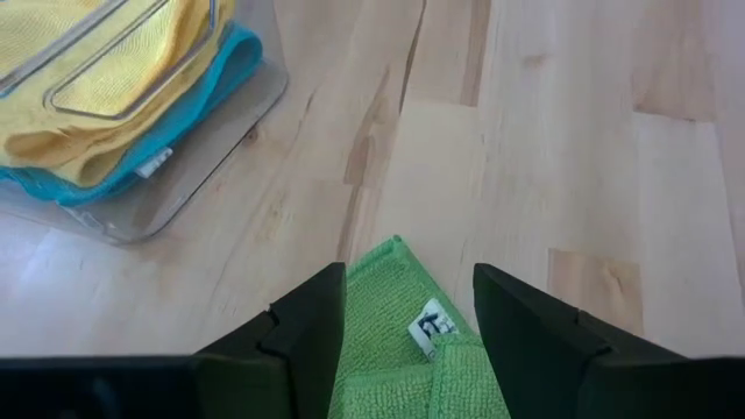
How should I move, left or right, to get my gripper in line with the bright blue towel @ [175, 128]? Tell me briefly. I'm going with left.
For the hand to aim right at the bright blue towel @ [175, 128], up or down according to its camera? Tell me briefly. The gripper should go up.
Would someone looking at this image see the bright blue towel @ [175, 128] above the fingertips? Yes.
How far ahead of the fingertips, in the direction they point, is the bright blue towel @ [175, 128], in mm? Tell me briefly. The bright blue towel @ [175, 128] is 115 mm ahead.
